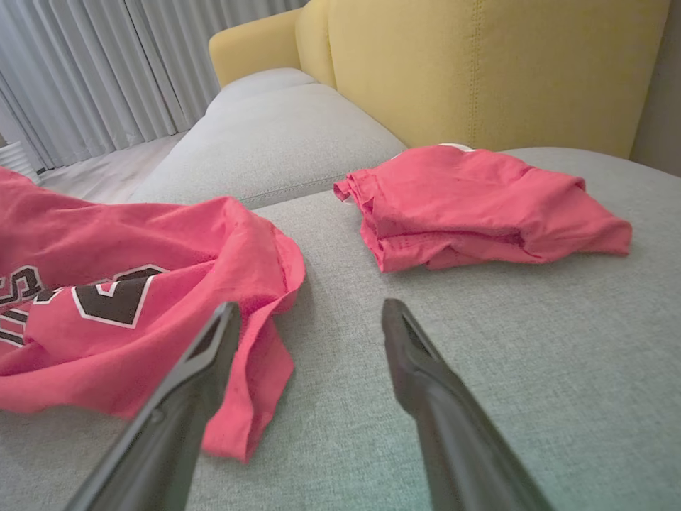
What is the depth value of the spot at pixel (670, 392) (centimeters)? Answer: 14.9cm.
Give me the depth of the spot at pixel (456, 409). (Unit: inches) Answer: 2.8in.
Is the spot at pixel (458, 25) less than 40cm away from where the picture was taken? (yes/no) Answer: No.
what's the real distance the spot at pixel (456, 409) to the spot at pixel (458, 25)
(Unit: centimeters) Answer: 56.8cm.
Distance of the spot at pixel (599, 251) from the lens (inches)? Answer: 8.9in.
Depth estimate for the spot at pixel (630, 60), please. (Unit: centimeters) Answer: 52.2cm.
